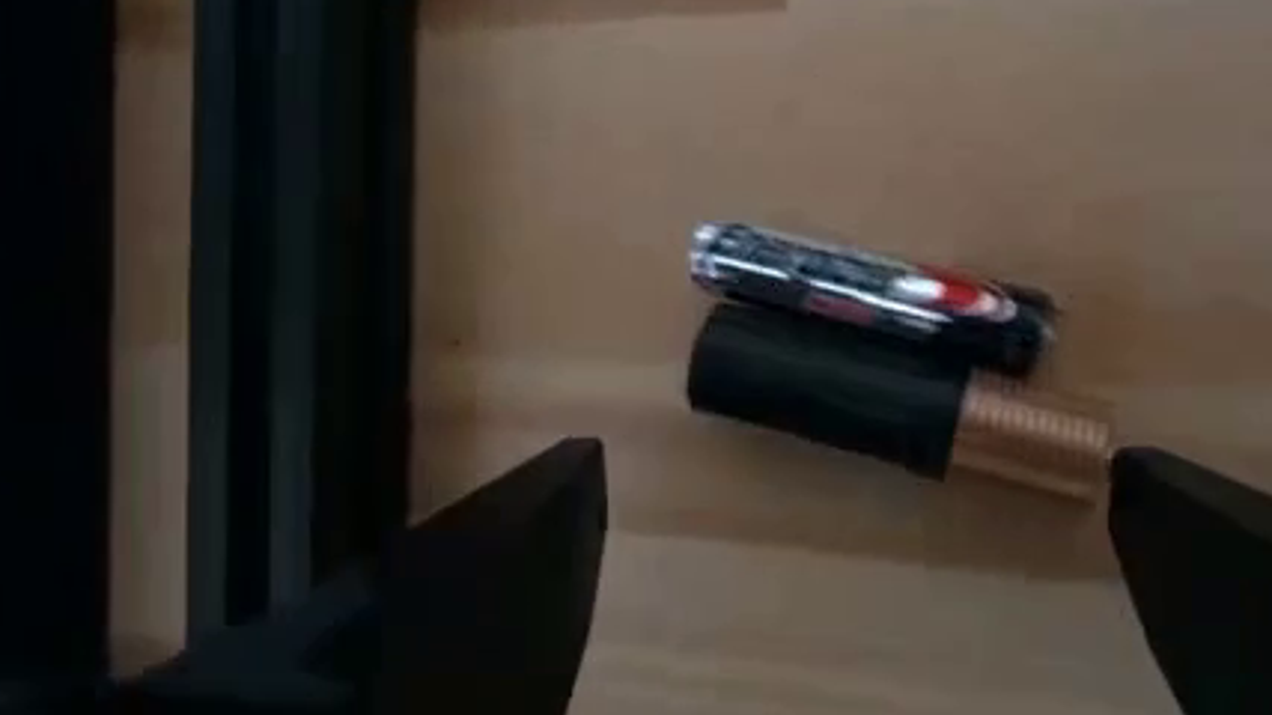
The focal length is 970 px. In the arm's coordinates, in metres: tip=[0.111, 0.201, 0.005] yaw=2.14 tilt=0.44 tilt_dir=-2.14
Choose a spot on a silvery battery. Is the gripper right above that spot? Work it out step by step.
Silvery battery: pixel (868, 290)
Spot straight below the gripper: (864, 474)
Gap right in the image: about 0.001 m
Gap up in the image: about 0.022 m
Image right, in the arm's axes = (cos(yaw), sin(yaw)) = (cos(2.14), sin(2.14)) = (-0.539, 0.842)
Image up, in the arm's axes = (-sin(yaw), cos(yaw)) = (-0.842, -0.539)
Move = gap right * image right + gap up * image up = 0.001 * (-0.539, 0.842) + 0.022 * (-0.842, -0.539) = (-0.019, -0.011) m
Target = tip + move = (0.111, 0.201) + (-0.019, -0.011) = (0.092, 0.190) m
Distance to move = sqrt((-0.019)^2 + (-0.011)^2) = 0.022 m
Lined up (within 0.02 m)? 0.022 >= 0.02, so no
